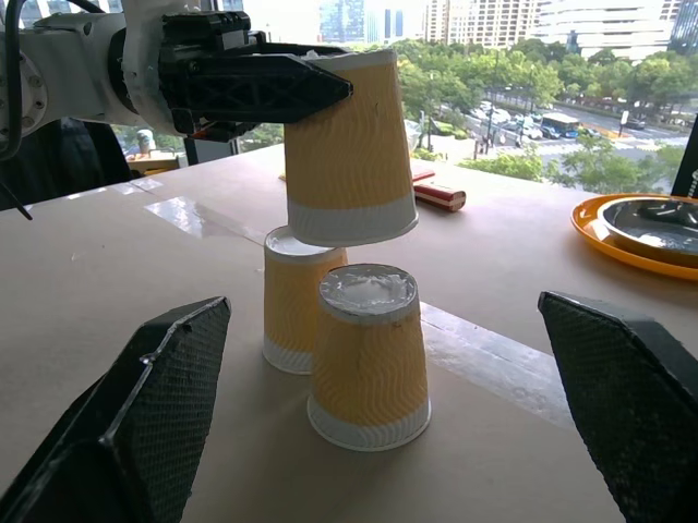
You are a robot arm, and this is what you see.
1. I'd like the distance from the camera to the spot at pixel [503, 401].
Depth: 10.1 inches.
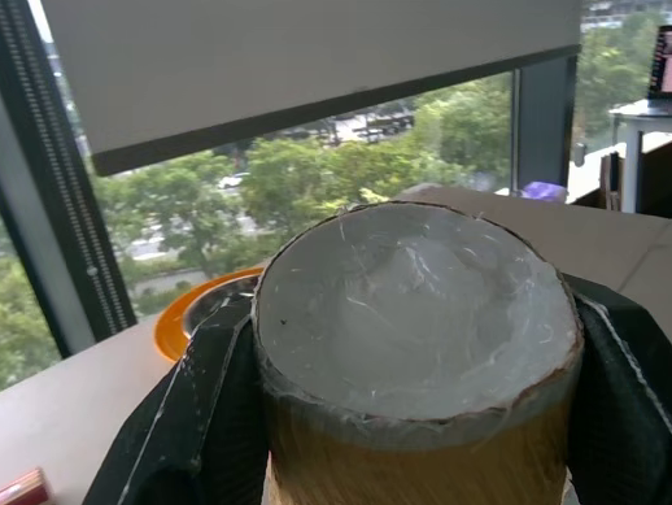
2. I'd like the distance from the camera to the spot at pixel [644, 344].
Depth: 2.6 inches.
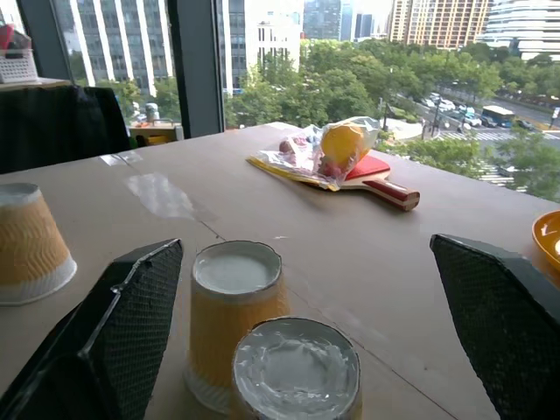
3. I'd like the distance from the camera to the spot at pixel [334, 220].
Depth: 17.0 inches.
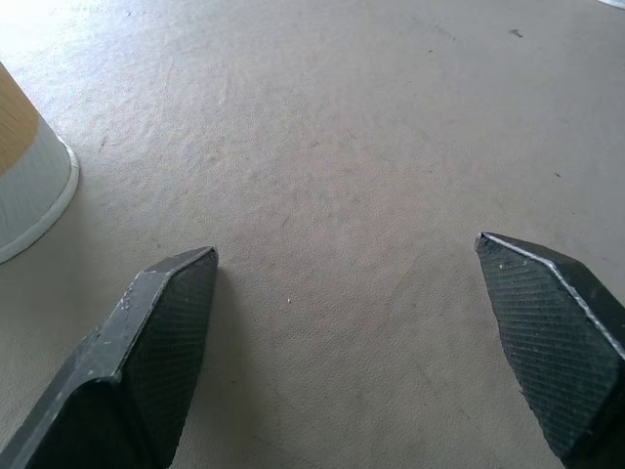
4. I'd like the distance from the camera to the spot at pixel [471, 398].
Depth: 3.5 inches.
